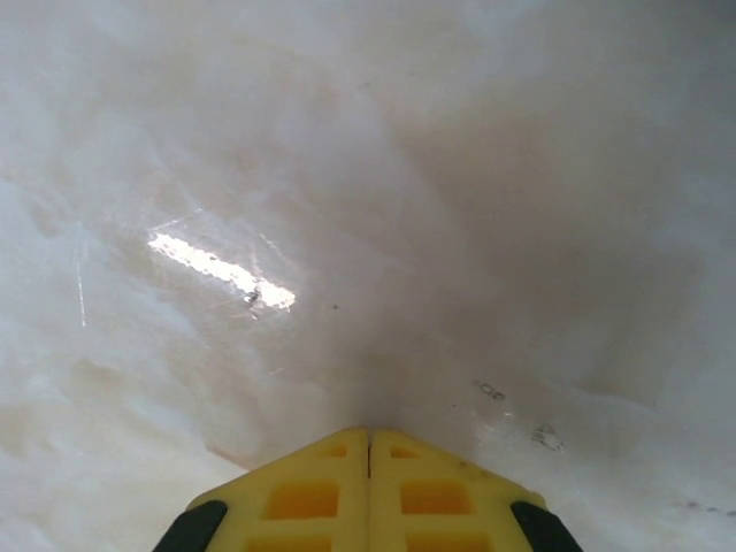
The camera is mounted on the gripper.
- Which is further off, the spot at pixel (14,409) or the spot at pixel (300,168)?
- the spot at pixel (14,409)
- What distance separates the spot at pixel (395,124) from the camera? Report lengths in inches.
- roughly 3.0 inches
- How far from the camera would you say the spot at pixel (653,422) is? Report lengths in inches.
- roughly 3.5 inches
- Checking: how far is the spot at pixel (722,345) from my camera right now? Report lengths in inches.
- roughly 3.2 inches
